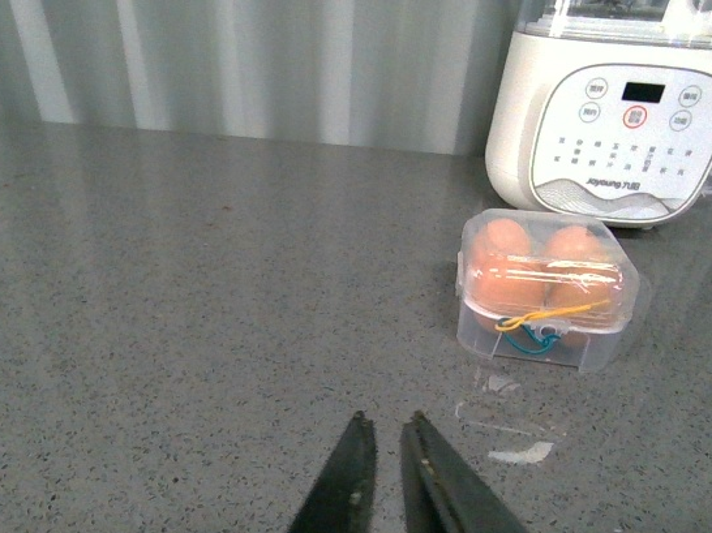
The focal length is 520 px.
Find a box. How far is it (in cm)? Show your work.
Pixel: (549, 280)
Edges: (458, 275), (634, 301)
Apparent size = √((634 − 458)² + (301 − 275)²) = 178 px
True size ≈ 10.2 cm
Distance from the camera = focal length × true size / apparent size = 520 × 10.2 / 178 = 29.8 cm
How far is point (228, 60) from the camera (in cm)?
72.1
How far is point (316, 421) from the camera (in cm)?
27.1
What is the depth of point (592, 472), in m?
0.250
